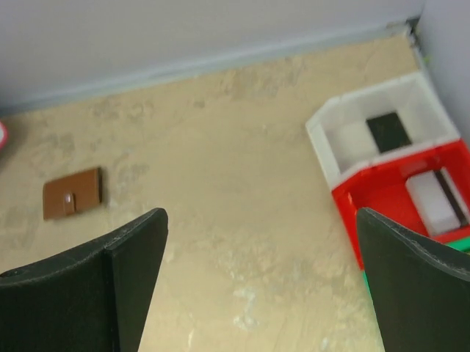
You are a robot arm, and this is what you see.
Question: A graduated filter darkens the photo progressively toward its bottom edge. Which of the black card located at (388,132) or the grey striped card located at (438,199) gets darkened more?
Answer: the grey striped card

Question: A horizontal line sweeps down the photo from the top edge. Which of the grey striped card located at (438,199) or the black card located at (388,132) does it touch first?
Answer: the black card

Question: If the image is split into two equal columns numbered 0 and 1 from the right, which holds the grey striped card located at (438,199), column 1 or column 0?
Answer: column 0

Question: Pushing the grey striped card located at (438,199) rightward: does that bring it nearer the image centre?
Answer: no

